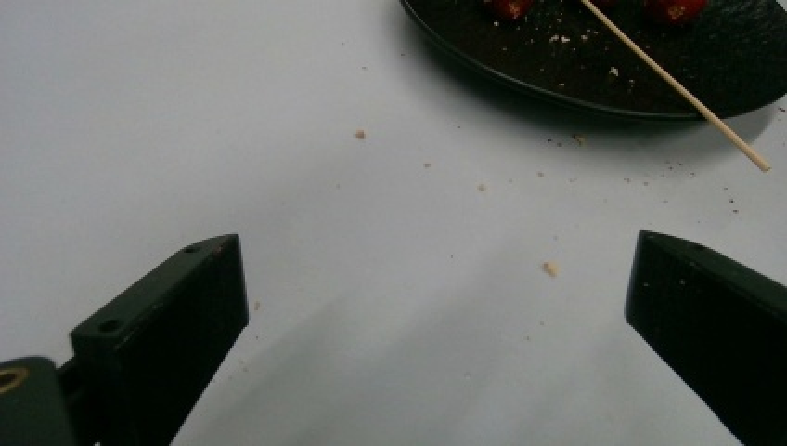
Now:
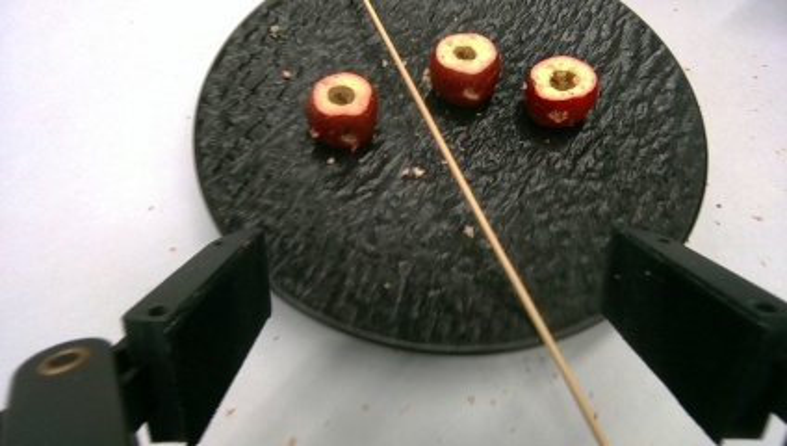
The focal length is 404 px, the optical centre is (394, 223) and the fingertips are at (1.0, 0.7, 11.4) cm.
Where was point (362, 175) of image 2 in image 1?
[521, 35]
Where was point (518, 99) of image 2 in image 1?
[640, 6]
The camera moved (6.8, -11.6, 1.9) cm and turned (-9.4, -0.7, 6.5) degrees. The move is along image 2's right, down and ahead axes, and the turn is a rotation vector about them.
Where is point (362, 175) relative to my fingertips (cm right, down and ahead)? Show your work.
Same point in image 1: (521, 35)
Lens distortion: small
With the camera's turn undone = (521, 35) rotated by (9.4, 0.7, -6.5) degrees = (511, -70)
Parallax in y = -70 − 175 = -245 px
Pixels from centre = -70 − 223 = -293 px
Depth = (focal length × move down − pixels from centre × move ahead) / parallax = (404 × (-11.6) − (-293) × 1.9) / (-245) = (-4686.4 − (-556.7)) / (-245) = -4129.7 / (-245) = 16.9 cm
Right of the camera = (x − centre x) × depth / focal length = (362 − 394) × 16.9 / 404 = -1.3 cm
Down from the camera = (y − centre y) × depth / focal length = (175 − 223) × 16.9 / 404 = -2.0 cm
From the fingertips = (right, down, depth) − fingertips = (-1.3, -2.0, 16.9) − (1.0, 0.7, 11.4) = (-2.3, -2.7, 5.5) cm
Between the fingers? no
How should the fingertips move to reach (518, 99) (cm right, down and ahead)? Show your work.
Same point in image 1: (640, 6)
Lens distortion: small
With the camera's turn undone = (640, 6) rotated by (9.4, 0.7, -6.5) degrees = (643, -123)
Parallax in y = -123 − 99 = -222 px
Pixels from centre = -123 − 223 = -346 px
Depth = (focal length × move down − pixels from centre × move ahead) / parallax = (404 × (-11.6) − (-346) × 1.9) / (-222) = (-4686.4 − (-657.4)) / (-222) = -4029 / (-222) = 18.1 cm
Right of the camera = (x − centre x) × depth / focal length = (518 − 394) × 18.1 / 404 = 5.6 cm
Down from the camera = (y − centre y) × depth / focal length = (99 − 223) × 18.1 / 404 = -5.6 cm
From the fingertips = (right, down, depth) − fingertips = (5.6, -5.6, 18.1) − (1.0, 0.7, 11.4) = (4.6, -6.3, 6.7) cm
Between the fingers? no
